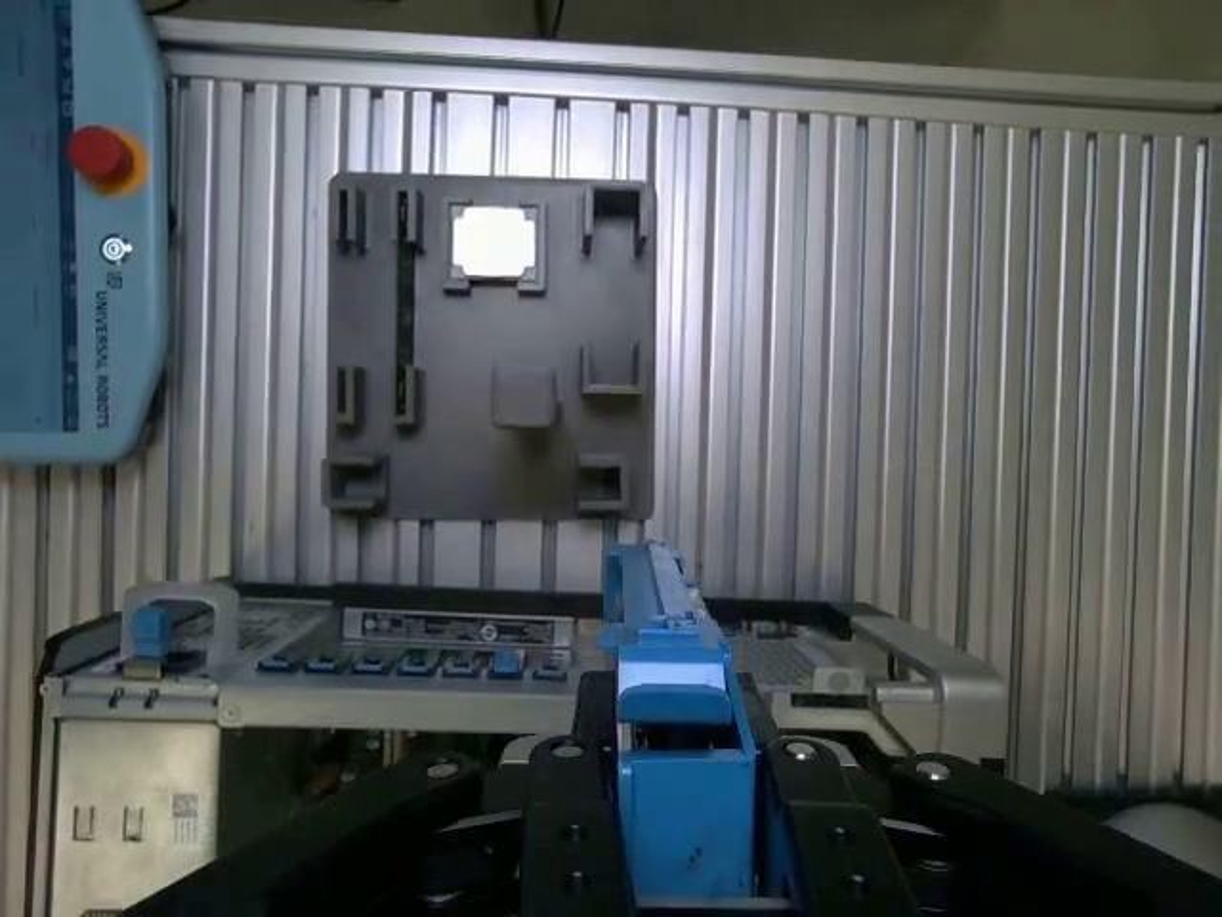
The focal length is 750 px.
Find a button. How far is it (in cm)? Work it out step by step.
Location: (100, 153)
Edges: (101, 127), (101, 182)
Span in pixels = 182 - 127 = 55 px
Real span: about 3.0 cm
Depth = focal length * real span / span in pixels = 750 * 3.0 / 55 = 40.9 cm
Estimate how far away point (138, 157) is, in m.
0.424
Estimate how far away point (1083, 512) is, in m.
0.505
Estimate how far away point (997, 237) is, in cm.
50.1
